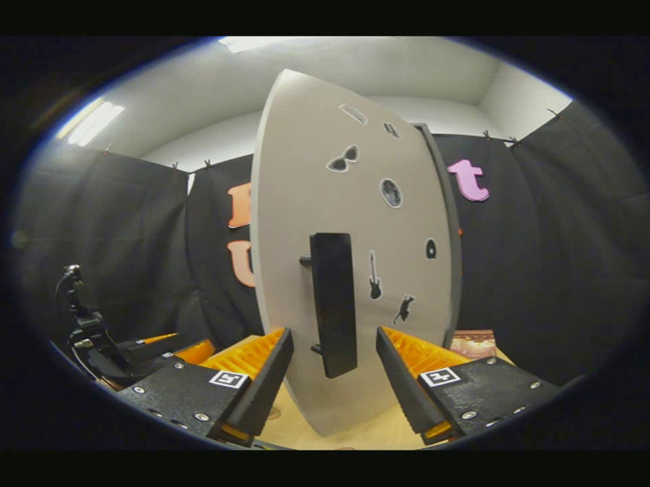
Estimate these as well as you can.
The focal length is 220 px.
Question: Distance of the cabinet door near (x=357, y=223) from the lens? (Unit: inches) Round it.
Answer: 7 in

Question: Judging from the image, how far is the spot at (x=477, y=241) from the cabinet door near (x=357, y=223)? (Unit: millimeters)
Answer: 998 mm

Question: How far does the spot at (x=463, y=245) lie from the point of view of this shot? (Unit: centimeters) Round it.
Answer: 88 cm

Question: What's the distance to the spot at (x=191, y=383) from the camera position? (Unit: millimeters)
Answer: 49 mm

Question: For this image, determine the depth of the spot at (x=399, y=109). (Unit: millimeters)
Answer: 1587 mm

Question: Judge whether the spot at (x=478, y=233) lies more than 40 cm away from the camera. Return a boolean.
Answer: True

